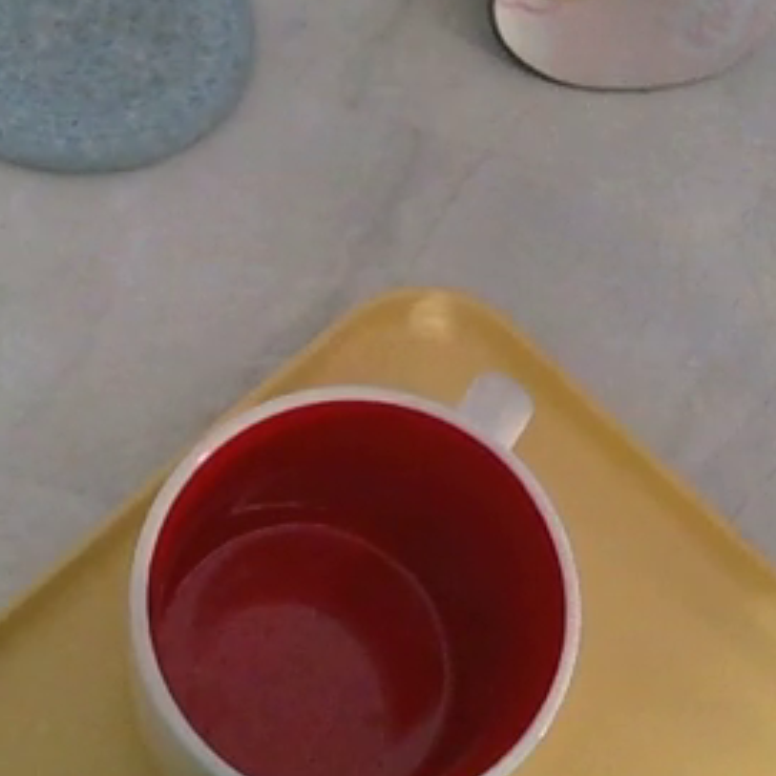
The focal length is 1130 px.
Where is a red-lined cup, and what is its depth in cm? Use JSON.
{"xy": [353, 591], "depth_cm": 28.4}
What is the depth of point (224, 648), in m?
0.272
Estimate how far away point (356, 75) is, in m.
0.359
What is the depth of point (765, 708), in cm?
30.5
